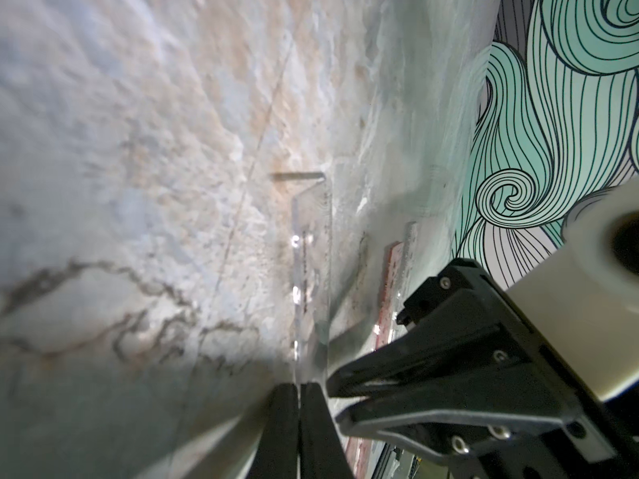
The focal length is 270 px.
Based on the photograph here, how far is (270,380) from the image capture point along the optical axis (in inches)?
3.50

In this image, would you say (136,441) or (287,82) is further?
(287,82)

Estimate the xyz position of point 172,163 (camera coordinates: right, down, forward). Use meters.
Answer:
(-0.028, -0.013, 0.048)

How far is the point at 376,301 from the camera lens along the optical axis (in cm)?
17.9

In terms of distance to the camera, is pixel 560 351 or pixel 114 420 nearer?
pixel 114 420

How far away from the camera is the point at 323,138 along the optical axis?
0.091 m

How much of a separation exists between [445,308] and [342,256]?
0.191ft

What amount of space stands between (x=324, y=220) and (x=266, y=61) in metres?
0.052

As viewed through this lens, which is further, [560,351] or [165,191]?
[560,351]

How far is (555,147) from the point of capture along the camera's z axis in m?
0.561

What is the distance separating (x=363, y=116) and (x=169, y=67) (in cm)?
8.5

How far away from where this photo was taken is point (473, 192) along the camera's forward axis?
641 mm

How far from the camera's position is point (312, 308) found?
4.13 inches

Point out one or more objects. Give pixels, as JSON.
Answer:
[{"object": "clear ruler", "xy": [311, 268]}]

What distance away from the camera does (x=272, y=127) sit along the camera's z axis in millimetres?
69

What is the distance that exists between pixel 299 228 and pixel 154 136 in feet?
0.163

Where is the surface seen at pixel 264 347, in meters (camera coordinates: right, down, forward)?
(-0.018, 0.032, 0.083)

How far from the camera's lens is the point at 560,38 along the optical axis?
523mm
